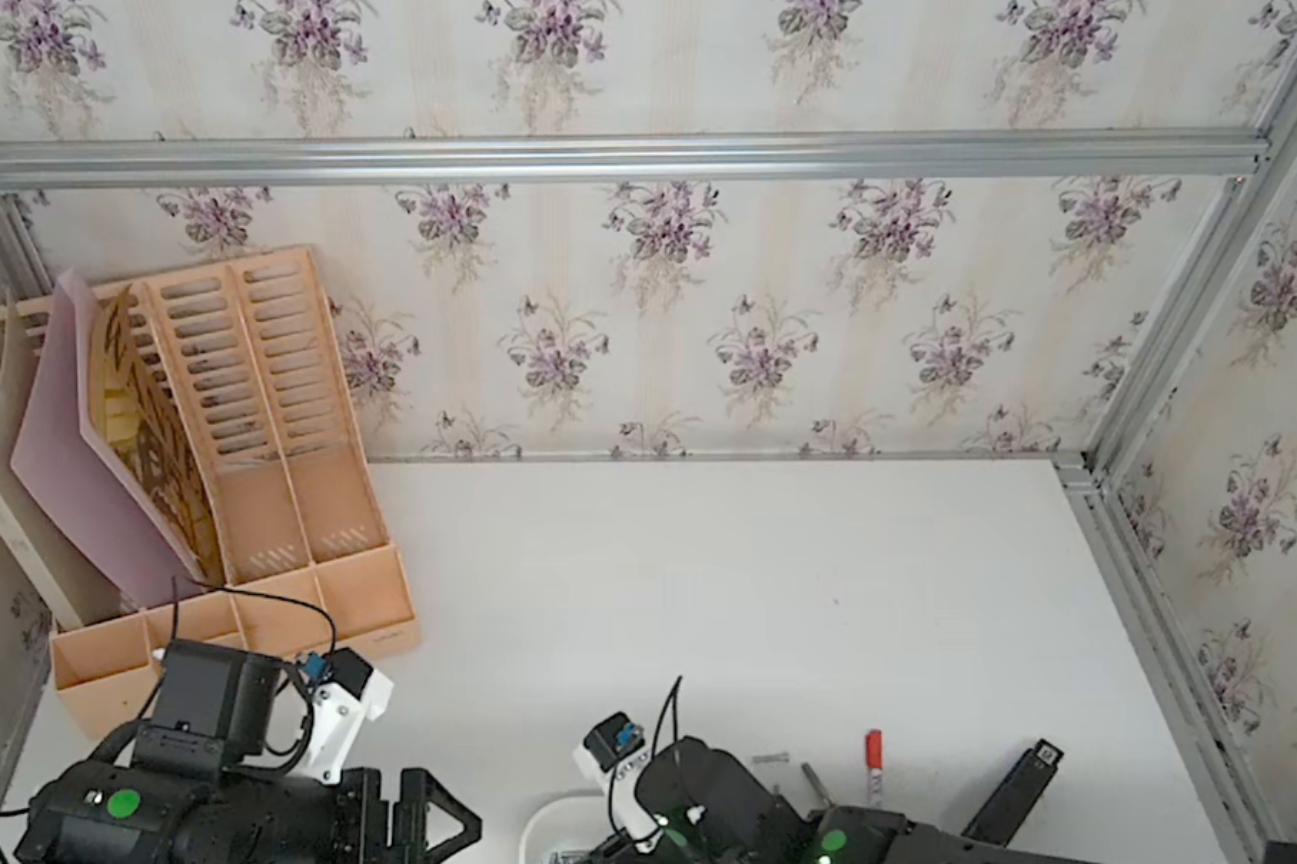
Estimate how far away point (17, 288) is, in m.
1.035
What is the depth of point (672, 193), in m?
1.036
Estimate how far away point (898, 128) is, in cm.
97.7
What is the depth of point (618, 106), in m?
0.964
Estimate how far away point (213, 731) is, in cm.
56.8
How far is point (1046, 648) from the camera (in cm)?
106.4
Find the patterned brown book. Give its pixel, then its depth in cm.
(139, 419), 99.4 cm
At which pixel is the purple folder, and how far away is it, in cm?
(62, 461), 85.6 cm
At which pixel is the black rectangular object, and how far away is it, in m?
(1004, 811), 0.947 m
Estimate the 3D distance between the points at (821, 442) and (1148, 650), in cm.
41.9
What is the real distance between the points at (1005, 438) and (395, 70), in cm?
81.7
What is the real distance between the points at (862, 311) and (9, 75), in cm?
85.5
